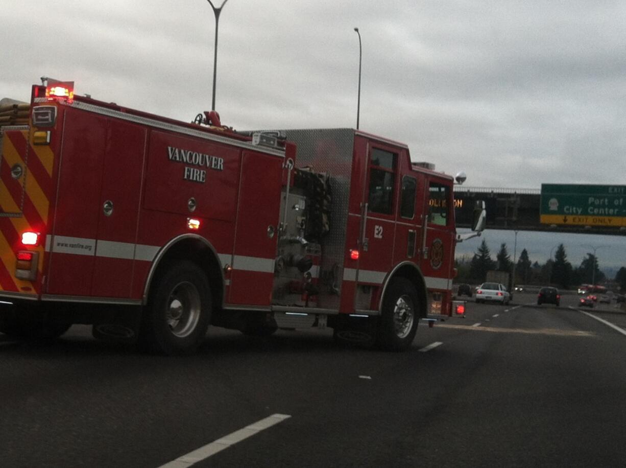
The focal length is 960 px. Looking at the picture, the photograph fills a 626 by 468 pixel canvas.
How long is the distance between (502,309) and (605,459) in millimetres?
39476

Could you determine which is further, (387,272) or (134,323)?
(387,272)

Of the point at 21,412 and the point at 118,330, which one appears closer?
the point at 21,412

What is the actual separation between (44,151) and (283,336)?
271 inches

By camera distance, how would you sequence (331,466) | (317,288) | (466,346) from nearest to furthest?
(331,466)
(317,288)
(466,346)

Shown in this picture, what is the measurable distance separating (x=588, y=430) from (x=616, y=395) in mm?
2609

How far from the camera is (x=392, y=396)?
362 inches

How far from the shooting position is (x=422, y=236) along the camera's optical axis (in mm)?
14594

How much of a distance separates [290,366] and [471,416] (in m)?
3.11

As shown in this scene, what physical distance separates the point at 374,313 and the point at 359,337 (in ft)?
1.66

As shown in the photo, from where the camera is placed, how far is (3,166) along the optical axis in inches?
378

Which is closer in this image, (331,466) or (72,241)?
(331,466)

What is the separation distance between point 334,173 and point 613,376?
177 inches

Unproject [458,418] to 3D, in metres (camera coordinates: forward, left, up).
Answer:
(8.06, -1.22, -1.54)

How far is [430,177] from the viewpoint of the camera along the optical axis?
14.9 meters

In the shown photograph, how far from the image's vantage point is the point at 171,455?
5965mm

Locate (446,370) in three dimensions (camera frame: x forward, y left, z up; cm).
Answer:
(1188, -164, -168)

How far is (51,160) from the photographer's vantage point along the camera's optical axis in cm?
920

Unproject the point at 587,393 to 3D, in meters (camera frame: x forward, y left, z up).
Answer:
(10.30, -2.93, -1.70)

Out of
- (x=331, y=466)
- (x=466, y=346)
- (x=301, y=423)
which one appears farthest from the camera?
(x=466, y=346)

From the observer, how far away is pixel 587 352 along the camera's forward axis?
16484 mm

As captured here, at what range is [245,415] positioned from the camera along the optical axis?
757 cm

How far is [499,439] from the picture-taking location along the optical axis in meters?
7.23
